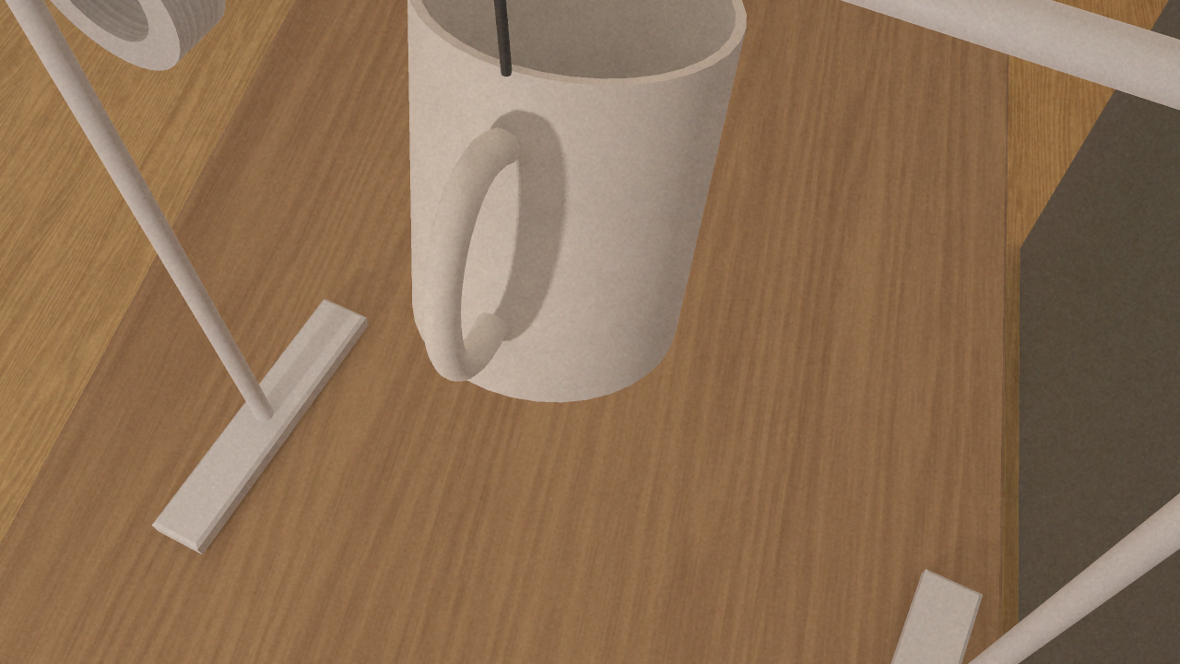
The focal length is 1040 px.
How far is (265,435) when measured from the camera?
0.572 metres

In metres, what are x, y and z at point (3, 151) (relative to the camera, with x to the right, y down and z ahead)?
(-1.044, -0.321, 1.847)

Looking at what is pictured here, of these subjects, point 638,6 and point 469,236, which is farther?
point 638,6

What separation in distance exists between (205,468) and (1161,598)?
91.8cm

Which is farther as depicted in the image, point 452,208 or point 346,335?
point 346,335

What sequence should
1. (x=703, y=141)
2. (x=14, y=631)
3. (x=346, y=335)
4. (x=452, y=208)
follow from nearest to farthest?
(x=452, y=208) → (x=703, y=141) → (x=14, y=631) → (x=346, y=335)

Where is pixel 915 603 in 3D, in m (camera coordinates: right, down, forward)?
(0.165, 0.137, 0.525)

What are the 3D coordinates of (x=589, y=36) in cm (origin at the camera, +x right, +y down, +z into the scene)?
(0.0, -9.6, 33.6)

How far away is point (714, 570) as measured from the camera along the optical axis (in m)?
0.545

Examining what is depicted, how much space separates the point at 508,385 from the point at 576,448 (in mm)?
263

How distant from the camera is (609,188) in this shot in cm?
27.1

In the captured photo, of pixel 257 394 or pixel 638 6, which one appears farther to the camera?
pixel 257 394

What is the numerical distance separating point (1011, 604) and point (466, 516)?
1.112m

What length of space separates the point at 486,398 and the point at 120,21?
0.342 m

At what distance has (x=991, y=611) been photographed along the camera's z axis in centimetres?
53.4

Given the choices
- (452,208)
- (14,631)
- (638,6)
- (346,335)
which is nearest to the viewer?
(452,208)

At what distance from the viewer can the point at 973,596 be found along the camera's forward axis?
0.526m

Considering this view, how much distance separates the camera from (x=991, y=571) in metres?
0.545

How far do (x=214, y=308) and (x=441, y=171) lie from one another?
0.809 feet

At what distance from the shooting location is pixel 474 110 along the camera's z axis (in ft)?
0.858

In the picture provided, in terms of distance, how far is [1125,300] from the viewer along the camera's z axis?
125.3 centimetres

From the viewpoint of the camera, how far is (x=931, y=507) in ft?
1.849
